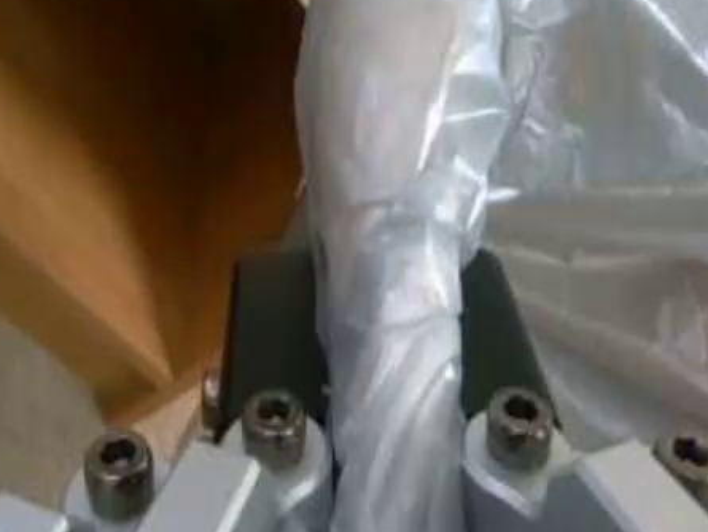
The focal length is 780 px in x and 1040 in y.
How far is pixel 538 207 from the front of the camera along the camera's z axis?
0.548 feet

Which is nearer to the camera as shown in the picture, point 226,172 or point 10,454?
point 10,454

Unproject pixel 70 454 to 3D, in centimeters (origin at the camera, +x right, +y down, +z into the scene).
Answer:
(-18.6, 9.3, 49.9)

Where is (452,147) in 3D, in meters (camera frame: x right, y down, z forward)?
(0.014, -0.013, 0.116)

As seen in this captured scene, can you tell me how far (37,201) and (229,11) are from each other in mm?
282

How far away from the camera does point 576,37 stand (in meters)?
0.147

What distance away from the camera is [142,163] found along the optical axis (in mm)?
541

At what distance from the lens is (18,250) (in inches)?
16.92

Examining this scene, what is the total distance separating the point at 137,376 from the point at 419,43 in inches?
16.65

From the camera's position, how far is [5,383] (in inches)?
18.45

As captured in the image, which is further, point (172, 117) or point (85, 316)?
point (172, 117)

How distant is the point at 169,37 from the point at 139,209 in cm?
14.3

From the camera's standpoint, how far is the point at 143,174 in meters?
0.540

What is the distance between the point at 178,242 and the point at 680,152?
43.1 centimetres

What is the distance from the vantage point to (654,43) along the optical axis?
0.148 meters

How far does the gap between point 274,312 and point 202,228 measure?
437 millimetres

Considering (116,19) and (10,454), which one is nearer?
(10,454)

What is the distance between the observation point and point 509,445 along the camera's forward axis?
99 millimetres

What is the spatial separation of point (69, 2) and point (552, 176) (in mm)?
449

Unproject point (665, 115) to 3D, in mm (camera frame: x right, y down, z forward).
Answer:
(60, -22, 155)

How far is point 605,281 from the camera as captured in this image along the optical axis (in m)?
0.172
